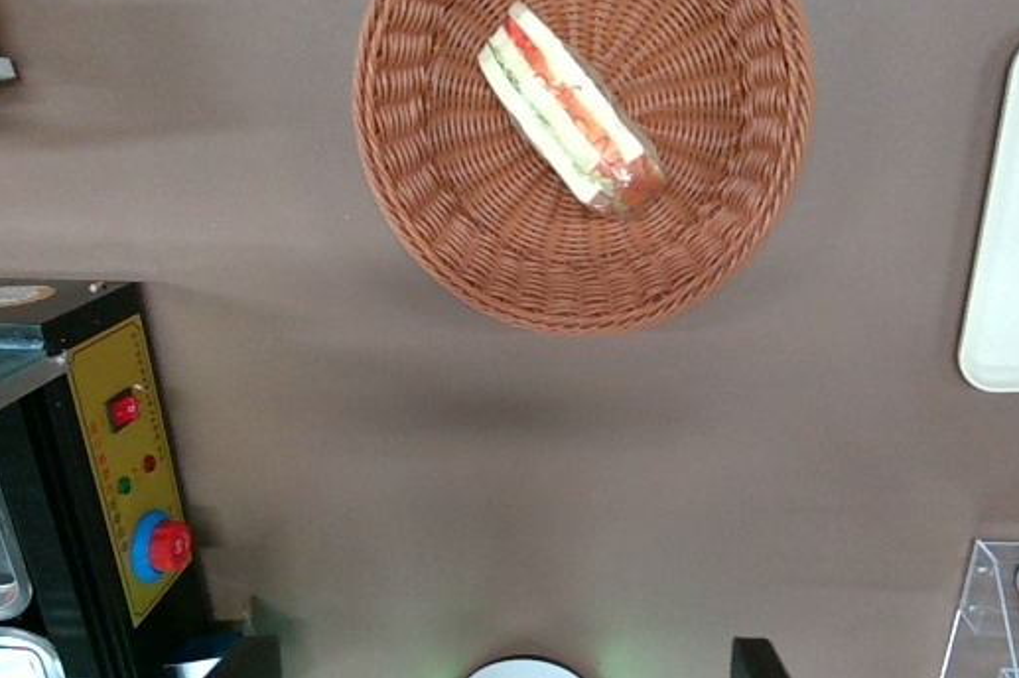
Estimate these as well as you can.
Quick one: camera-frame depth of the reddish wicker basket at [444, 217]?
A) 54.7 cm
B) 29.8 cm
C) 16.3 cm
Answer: A) 54.7 cm
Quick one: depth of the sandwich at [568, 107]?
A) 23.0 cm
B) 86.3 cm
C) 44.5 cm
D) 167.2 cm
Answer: C) 44.5 cm
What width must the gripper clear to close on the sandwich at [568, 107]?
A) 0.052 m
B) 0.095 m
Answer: A) 0.052 m
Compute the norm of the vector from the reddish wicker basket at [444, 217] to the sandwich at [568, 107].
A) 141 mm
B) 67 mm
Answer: A) 141 mm
